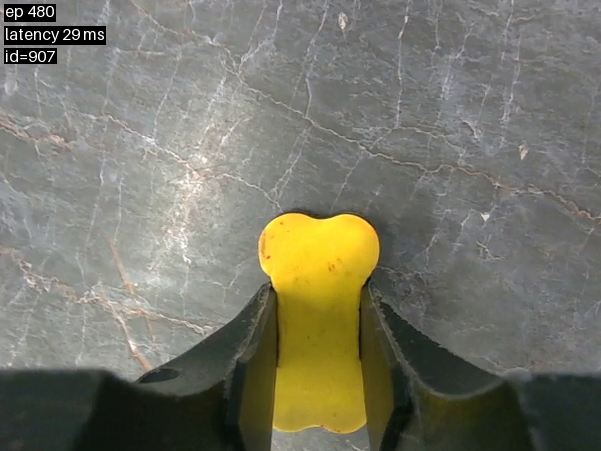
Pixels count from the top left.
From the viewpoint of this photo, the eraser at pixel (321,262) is 135 millimetres away.
